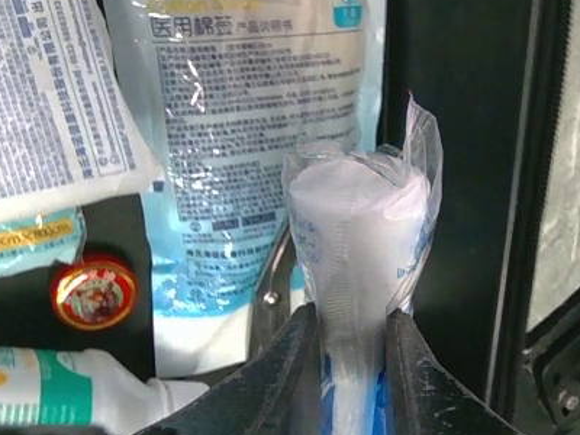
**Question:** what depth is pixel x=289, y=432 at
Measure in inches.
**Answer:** 3.0 inches.

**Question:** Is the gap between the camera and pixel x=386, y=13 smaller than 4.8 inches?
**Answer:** No

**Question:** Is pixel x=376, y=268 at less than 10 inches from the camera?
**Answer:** Yes

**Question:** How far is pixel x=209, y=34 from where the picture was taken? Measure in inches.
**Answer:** It's about 7.5 inches away.

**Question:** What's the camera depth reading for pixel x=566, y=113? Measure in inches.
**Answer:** I'd estimate 11.8 inches.

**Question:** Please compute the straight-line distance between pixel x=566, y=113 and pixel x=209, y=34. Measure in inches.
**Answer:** Estimated: 7.6 inches.

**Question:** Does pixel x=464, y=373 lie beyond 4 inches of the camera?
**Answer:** Yes

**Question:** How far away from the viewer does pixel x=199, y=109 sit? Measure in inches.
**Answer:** Maybe 7.8 inches.

